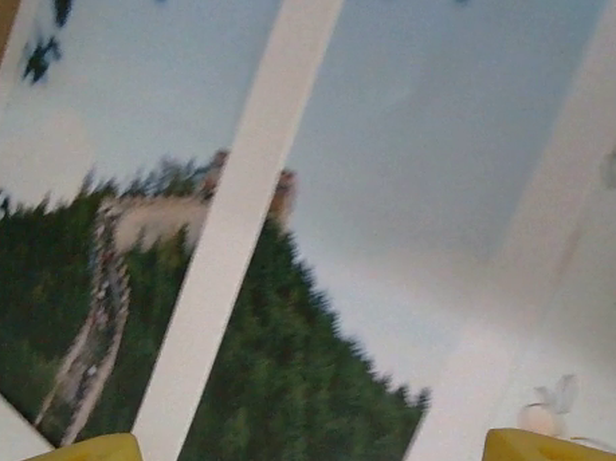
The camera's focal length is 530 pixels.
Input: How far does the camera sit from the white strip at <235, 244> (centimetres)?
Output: Approximately 19.4 cm
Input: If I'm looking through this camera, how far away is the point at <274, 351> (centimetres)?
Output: Approximately 18.0 cm
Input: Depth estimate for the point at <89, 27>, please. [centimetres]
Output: Approximately 25.5 cm
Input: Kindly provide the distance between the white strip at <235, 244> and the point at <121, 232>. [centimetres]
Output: Approximately 6.3 cm
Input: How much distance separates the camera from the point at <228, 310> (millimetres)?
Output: Approximately 191 mm
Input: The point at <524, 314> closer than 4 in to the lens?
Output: No
